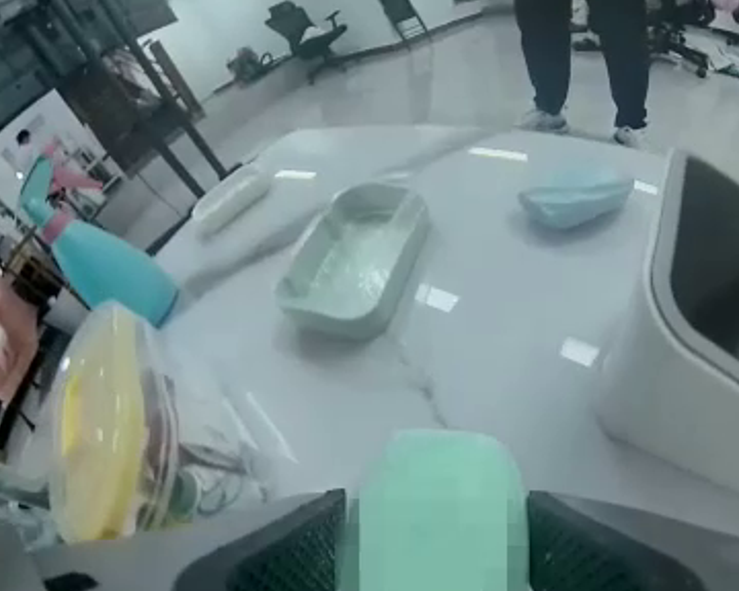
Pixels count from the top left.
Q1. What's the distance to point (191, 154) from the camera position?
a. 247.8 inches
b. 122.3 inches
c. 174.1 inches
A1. b. 122.3 inches

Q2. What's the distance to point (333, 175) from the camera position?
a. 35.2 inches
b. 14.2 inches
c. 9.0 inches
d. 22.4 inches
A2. b. 14.2 inches

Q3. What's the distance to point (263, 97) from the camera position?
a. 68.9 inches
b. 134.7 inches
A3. b. 134.7 inches

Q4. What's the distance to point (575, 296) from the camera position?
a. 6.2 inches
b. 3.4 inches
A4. a. 6.2 inches

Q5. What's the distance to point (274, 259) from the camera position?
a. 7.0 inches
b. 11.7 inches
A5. b. 11.7 inches

